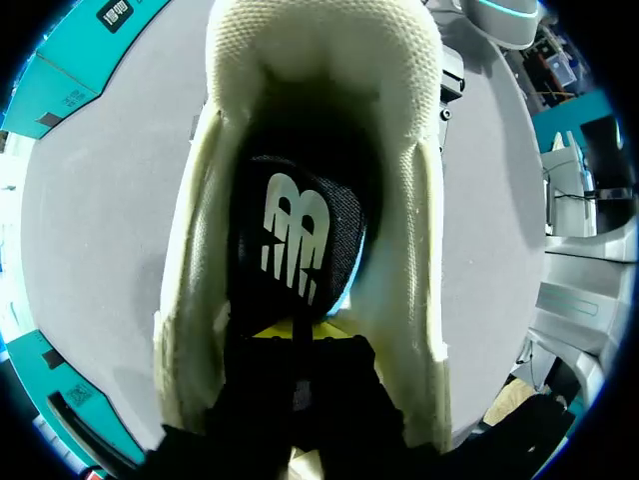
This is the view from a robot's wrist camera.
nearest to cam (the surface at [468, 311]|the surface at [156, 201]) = surface at [156, 201]
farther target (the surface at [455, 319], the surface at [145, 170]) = surface at [455, 319]
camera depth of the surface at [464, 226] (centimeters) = 14.3
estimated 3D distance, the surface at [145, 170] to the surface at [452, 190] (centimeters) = 24.6
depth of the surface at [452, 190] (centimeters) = 14.0
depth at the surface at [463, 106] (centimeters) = 13.9
